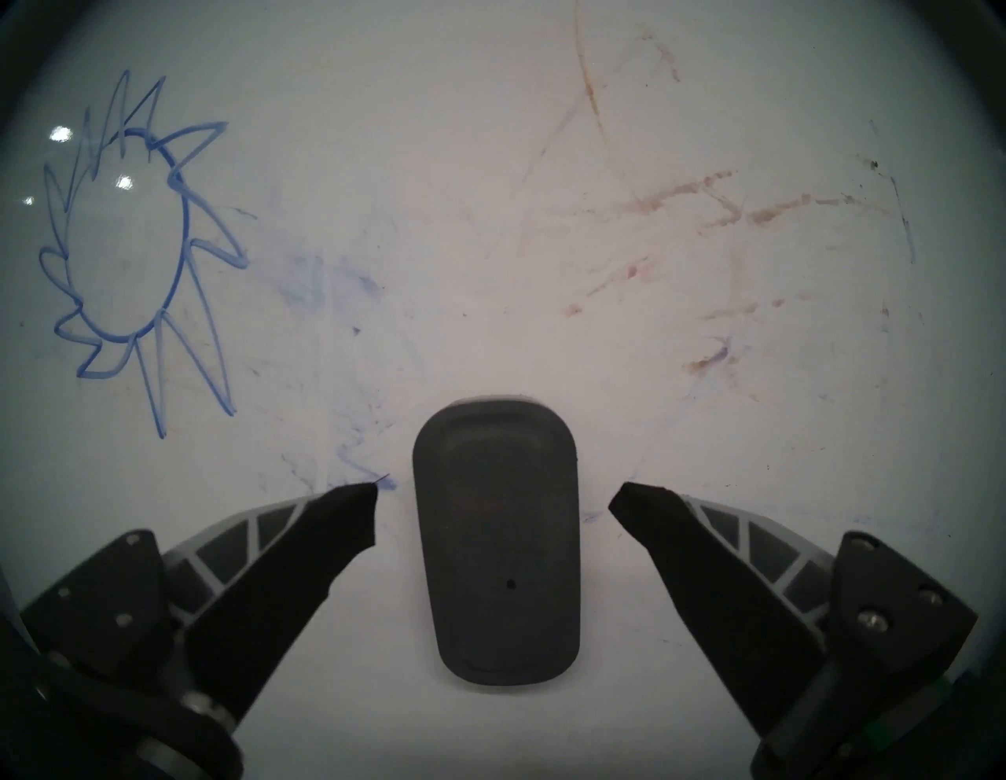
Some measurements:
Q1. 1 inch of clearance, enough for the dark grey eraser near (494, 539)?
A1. No.

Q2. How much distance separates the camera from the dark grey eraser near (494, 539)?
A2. 5.4 inches.

